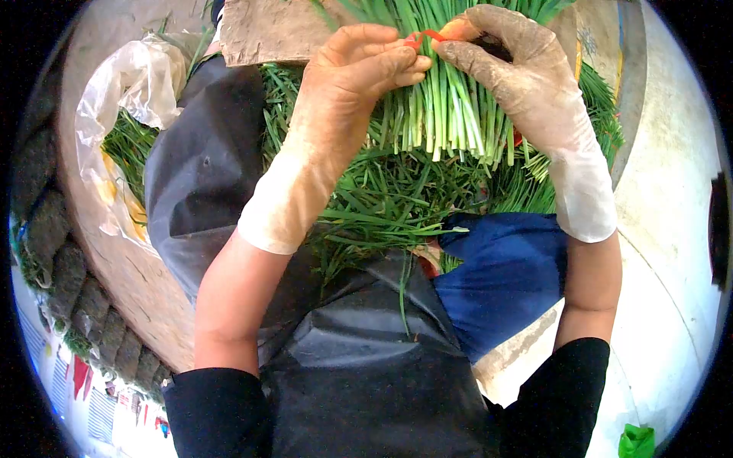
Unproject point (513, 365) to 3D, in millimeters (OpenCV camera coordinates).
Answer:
(772, 717, 932)

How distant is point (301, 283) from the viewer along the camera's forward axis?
1.091 feet

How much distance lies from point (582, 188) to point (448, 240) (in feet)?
1.246

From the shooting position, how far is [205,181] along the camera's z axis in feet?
0.652

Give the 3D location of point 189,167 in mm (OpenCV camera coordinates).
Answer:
(-192, -69, 189)

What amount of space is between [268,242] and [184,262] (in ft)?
0.373

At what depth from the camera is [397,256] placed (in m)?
0.399

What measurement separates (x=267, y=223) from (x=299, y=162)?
2.15 inches

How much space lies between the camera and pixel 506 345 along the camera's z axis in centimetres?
103.7

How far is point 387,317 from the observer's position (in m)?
0.298

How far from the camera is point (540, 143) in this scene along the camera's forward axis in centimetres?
10.5

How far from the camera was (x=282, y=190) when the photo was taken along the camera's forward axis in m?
0.160

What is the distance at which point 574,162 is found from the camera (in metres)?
0.097

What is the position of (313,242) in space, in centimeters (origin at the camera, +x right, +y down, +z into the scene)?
(-8.1, 1.4, 33.1)

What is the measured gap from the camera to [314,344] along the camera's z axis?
0.257 m
